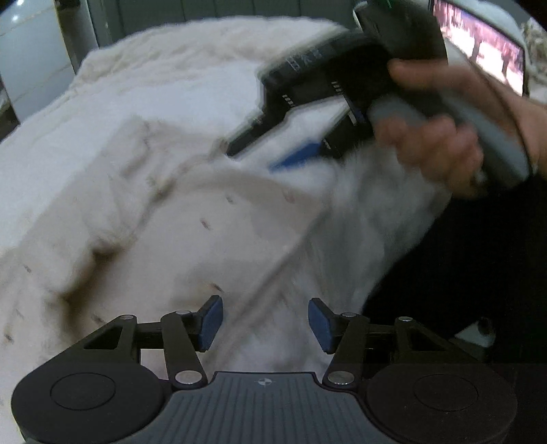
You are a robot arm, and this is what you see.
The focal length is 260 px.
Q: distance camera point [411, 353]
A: 66 mm
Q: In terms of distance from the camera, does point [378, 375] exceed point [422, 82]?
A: nope
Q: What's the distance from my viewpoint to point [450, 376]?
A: 50 mm
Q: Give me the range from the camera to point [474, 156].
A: 121 mm
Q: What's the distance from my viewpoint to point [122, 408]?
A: 42 mm
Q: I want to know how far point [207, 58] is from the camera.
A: 480 mm
